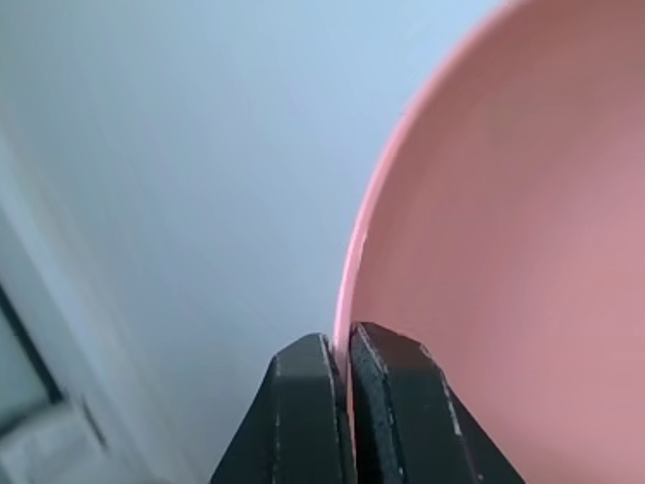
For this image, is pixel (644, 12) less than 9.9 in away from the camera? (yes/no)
yes
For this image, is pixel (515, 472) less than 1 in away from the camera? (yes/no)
no
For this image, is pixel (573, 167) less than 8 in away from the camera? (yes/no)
yes
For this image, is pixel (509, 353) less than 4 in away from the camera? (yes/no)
no
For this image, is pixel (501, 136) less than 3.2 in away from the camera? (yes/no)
no
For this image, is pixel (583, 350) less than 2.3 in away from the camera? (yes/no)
no
